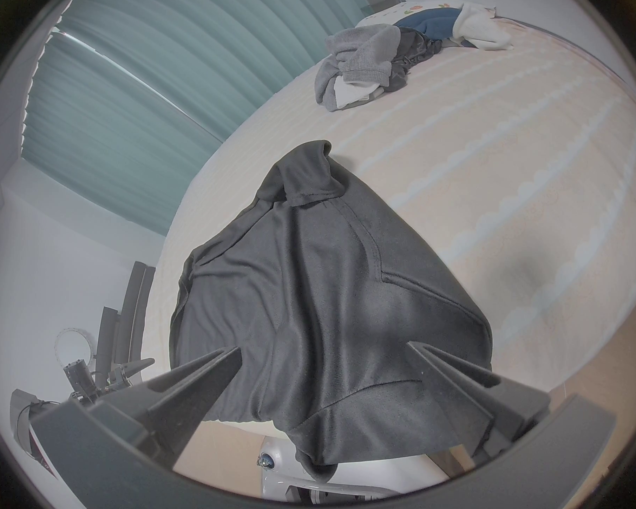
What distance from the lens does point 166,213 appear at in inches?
69.81

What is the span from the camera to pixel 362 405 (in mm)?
115

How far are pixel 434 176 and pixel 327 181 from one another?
11.6cm

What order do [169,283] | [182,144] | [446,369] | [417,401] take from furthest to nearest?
[182,144], [169,283], [417,401], [446,369]

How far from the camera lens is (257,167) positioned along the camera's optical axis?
0.43 m

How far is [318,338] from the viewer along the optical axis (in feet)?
0.54

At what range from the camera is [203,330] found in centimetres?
29.1

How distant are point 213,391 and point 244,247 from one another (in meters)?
0.26

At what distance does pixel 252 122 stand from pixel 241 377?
1095mm

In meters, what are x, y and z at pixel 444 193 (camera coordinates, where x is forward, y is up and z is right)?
(0.151, 0.060, 0.124)

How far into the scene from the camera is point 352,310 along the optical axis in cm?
15.7

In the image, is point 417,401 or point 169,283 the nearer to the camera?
point 417,401

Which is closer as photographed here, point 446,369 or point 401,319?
point 446,369

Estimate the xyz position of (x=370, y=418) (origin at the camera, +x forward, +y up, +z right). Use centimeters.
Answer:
(10.8, -12.7, 4.1)

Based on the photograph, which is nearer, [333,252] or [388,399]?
[388,399]

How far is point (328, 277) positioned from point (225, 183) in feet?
1.81

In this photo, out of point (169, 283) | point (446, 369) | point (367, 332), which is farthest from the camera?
point (169, 283)

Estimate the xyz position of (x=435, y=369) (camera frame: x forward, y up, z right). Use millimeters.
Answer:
(61, -48, 50)

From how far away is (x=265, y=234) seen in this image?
0.28 m

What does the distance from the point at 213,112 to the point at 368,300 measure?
69.66 inches

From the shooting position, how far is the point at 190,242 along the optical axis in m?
0.54

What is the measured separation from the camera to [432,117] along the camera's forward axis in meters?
0.19

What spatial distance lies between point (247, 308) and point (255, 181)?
29.7cm
